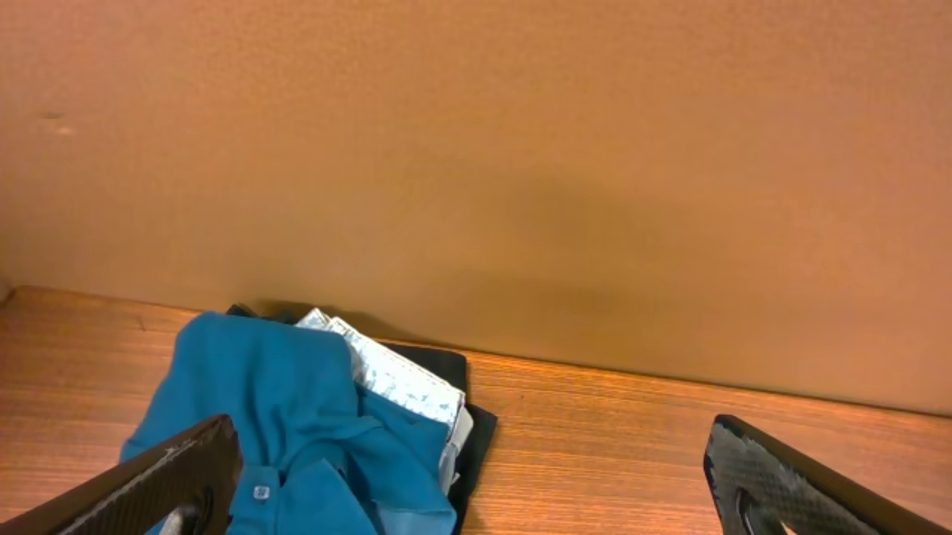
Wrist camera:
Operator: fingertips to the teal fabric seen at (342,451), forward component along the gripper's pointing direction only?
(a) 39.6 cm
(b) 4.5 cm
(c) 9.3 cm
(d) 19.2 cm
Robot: d
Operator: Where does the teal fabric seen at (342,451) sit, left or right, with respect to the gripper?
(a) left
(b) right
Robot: a
